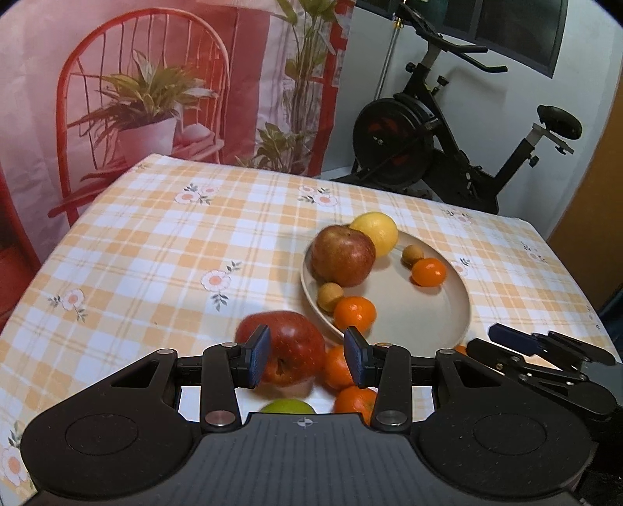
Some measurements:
Please report the distance between the lens and the surface at (189, 249).
A: 0.58 m
B: 0.33 m
C: 0.10 m
D: 0.18 m
-> B
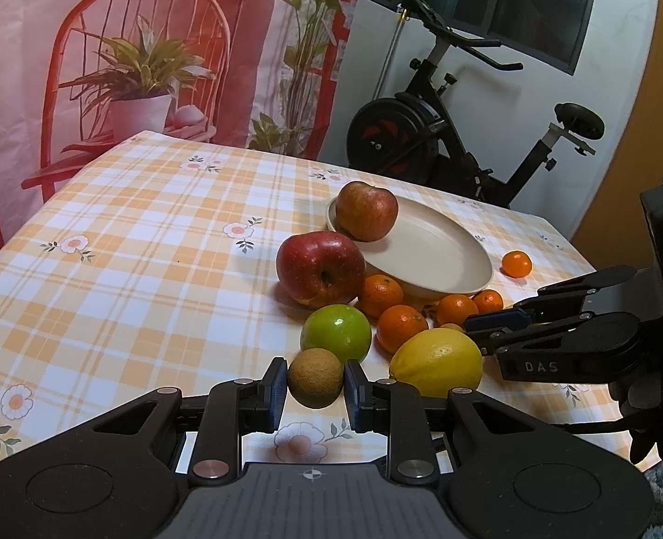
Please report the distance between the lens and the surface at (400, 117).
A: 2.15 m
B: 1.39 m
-> B
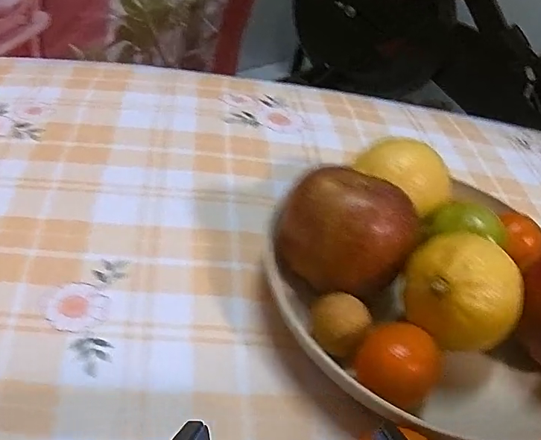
Please report the distance between the lens and the surface at (451, 116).
A: 0.85 m
B: 0.51 m
C: 0.30 m
-> B
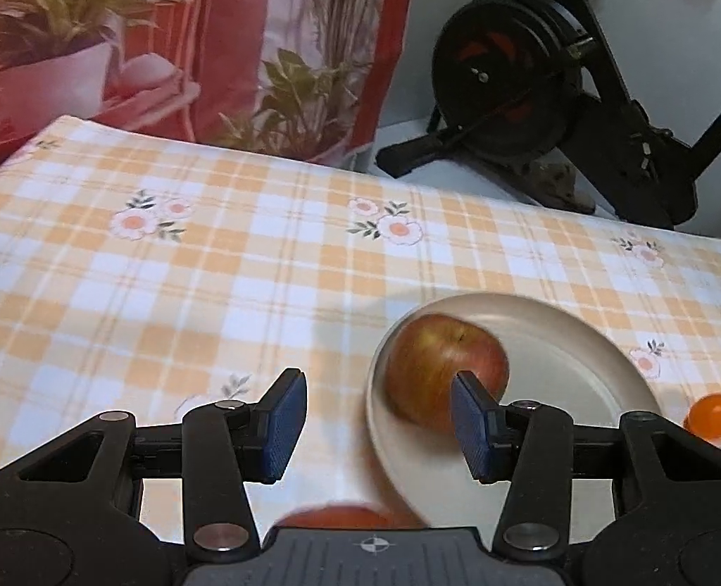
Please report the distance between the lens and the surface at (446, 171).
A: 12.03 m
B: 2.99 m
C: 6.00 m
D: 1.49 m
-> D
